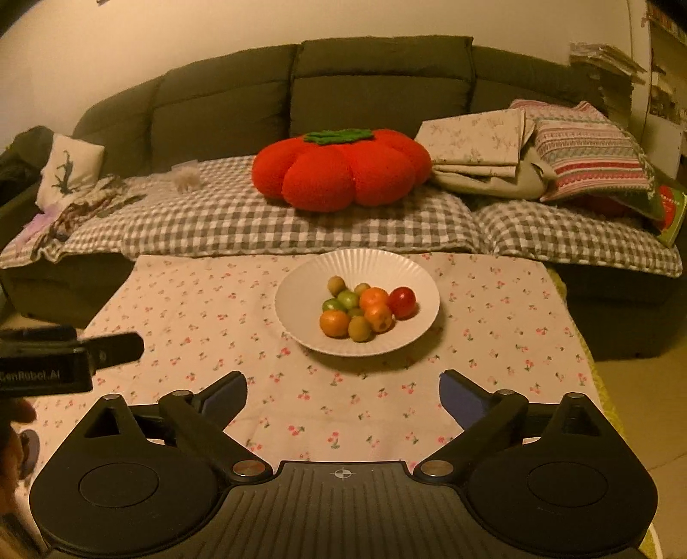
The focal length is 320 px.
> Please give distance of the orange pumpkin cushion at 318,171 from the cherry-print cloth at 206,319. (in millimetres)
about 299 millimetres
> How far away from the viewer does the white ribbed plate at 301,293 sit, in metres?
about 0.438 metres
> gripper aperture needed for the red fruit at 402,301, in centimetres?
about 3.4 centimetres
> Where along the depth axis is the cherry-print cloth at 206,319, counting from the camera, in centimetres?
about 44.6 centimetres
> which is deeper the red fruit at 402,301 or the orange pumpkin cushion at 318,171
the orange pumpkin cushion
